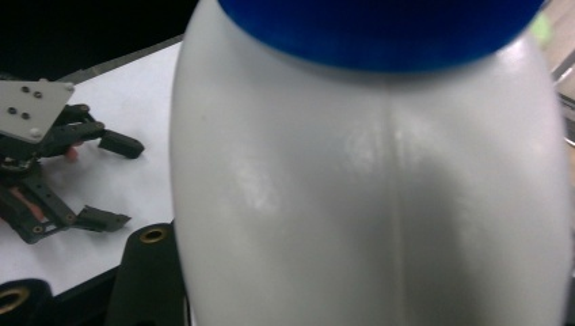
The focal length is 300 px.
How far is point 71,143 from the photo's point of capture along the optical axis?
284mm

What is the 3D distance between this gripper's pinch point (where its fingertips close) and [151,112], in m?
0.319

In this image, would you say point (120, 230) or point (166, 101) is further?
point (166, 101)

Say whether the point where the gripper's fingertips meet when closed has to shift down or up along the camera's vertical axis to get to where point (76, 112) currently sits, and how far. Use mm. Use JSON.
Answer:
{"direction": "up", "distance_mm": 55}

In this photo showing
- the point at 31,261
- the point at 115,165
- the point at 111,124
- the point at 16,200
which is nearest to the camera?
the point at 16,200

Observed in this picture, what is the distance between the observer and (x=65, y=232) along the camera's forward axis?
279 millimetres

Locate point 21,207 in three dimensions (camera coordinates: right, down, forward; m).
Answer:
(-0.204, 0.034, 0.224)

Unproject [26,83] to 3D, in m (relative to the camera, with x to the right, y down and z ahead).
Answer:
(-0.187, -0.057, 0.211)

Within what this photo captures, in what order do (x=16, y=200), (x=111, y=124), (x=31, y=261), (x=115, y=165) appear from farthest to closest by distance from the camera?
(x=111, y=124)
(x=115, y=165)
(x=31, y=261)
(x=16, y=200)

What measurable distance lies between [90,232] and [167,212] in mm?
72

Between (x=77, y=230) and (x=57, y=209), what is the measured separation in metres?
0.054

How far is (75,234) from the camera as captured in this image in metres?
0.279

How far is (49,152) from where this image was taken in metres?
0.272

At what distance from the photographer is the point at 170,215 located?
292 mm

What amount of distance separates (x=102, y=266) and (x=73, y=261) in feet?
0.089

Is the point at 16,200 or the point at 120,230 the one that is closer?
the point at 16,200

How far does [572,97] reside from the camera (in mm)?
1277

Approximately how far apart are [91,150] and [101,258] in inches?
5.24

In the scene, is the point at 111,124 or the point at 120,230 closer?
the point at 120,230

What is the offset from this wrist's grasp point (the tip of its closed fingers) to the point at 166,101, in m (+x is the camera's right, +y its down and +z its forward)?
(-0.164, -0.085, 0.265)

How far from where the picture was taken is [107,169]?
32.0 centimetres

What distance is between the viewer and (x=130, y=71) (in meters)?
0.407

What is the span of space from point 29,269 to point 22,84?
164 mm

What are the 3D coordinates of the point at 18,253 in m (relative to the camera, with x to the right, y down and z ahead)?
(-0.245, 0.083, 0.267)

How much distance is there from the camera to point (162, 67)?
0.414m

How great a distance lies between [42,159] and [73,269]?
143 millimetres
